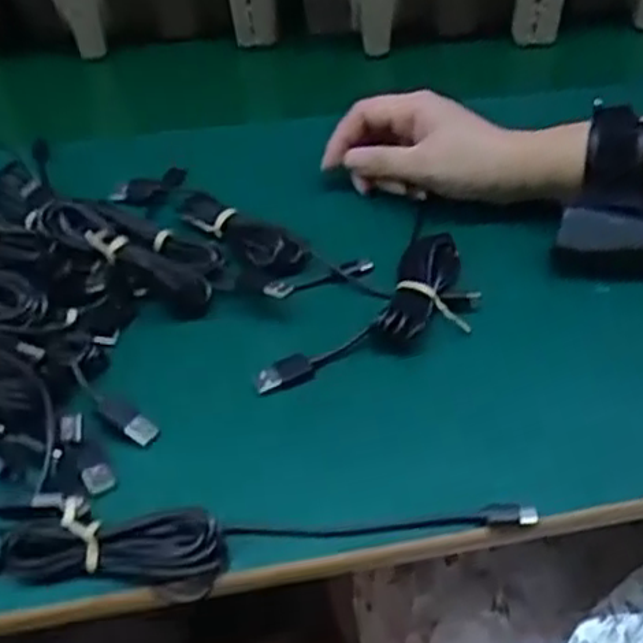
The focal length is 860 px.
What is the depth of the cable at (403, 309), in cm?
47.3
